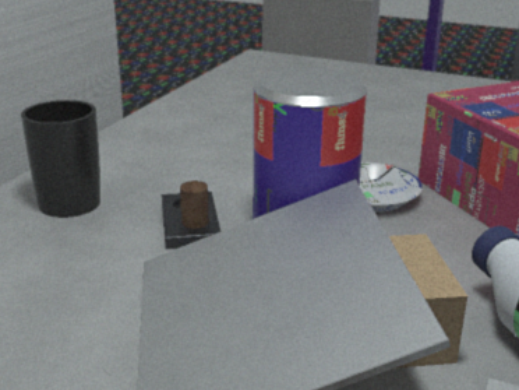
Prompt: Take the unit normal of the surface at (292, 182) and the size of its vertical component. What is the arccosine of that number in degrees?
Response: 90

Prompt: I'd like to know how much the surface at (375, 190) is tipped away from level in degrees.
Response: 0

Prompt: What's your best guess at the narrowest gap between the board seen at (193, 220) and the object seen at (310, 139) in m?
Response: 0.024

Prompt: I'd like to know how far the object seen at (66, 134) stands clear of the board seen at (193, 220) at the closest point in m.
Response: 0.047

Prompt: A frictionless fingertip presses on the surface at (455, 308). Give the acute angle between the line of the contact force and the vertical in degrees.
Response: 90

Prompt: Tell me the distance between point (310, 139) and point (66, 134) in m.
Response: 0.174

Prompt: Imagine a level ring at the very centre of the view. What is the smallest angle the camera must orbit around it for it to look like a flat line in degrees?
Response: 26

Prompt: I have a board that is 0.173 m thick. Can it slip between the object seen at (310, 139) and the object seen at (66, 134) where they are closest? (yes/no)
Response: no

